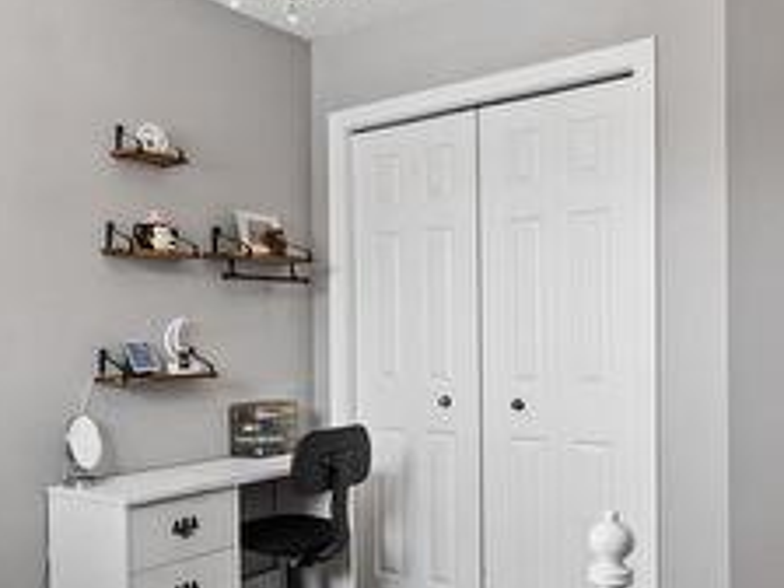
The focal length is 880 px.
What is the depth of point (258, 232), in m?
3.434
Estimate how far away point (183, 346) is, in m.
3.078
